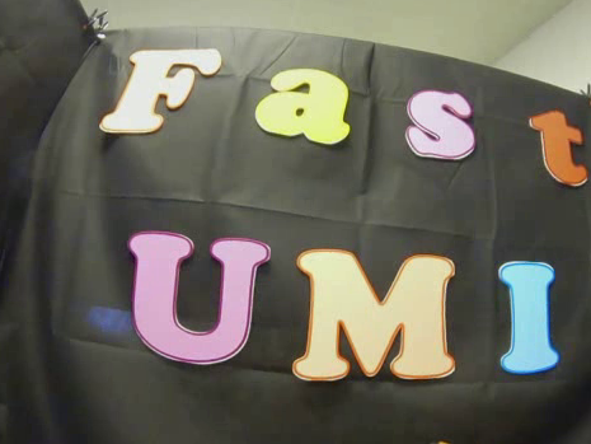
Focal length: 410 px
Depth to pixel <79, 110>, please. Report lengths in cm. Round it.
92 cm from the camera.

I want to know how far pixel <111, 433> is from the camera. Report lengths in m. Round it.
0.69 m or so.

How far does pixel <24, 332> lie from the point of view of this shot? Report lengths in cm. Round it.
I'd say 73 cm.

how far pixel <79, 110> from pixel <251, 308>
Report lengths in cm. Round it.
Best guess: 74 cm.

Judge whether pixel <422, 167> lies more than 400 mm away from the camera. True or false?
True.

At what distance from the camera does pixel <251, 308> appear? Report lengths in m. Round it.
Pixel <251, 308> sits about 0.77 m away.

